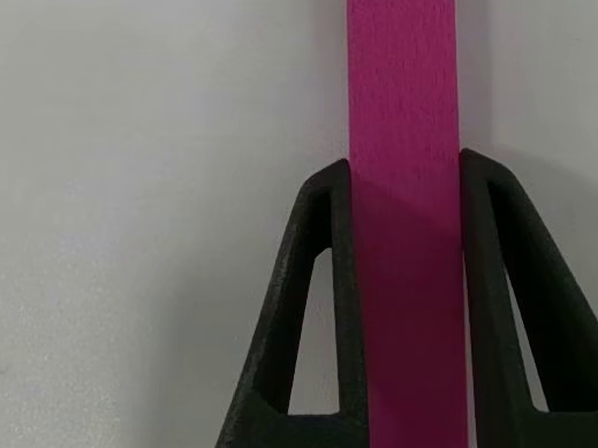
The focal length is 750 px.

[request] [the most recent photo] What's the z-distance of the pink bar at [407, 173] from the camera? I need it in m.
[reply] Approximately 0.119 m
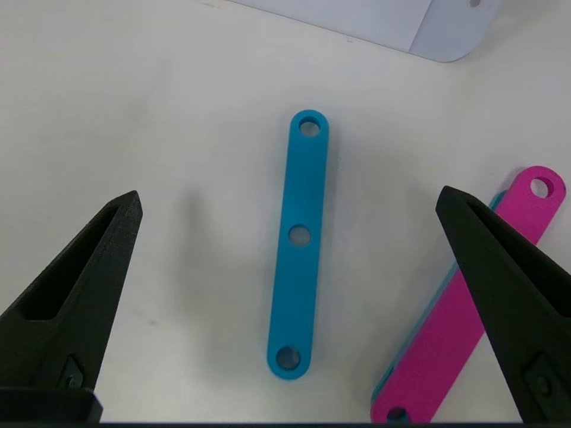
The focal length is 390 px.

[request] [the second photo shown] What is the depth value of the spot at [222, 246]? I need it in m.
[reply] Approximately 0.174 m
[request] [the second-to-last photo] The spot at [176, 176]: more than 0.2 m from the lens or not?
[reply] No
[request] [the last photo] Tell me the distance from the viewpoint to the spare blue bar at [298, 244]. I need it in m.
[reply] Approximately 0.172 m
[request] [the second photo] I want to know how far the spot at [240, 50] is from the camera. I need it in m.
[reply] Approximately 0.200 m
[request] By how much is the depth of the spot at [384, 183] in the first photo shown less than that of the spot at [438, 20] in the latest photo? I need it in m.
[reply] 0.070 m
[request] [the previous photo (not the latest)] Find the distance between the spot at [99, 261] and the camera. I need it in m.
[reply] Approximately 0.131 m
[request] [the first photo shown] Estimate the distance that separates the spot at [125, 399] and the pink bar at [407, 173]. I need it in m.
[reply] Approximately 0.061 m
